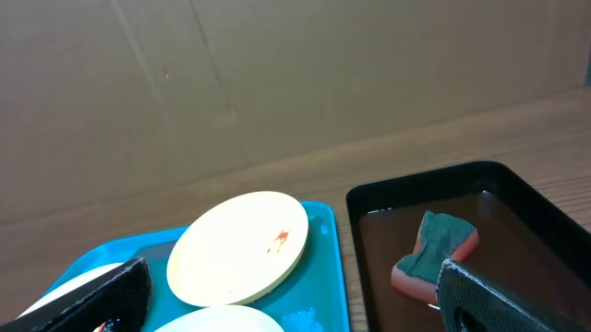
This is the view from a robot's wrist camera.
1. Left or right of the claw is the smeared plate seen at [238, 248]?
left
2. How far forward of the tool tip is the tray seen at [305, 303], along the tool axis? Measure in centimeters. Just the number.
14.3
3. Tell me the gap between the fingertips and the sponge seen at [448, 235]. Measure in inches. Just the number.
9.8
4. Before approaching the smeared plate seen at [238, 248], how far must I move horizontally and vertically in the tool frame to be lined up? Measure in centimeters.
left: 7.3, then down: 19.5
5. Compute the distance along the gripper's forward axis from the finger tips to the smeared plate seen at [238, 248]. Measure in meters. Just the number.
0.243
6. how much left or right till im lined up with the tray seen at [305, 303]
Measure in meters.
right: 0.011
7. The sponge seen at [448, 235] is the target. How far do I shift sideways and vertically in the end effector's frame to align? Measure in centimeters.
right: 15.0, then down: 11.2
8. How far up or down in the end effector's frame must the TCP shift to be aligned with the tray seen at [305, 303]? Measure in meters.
down: 0.180
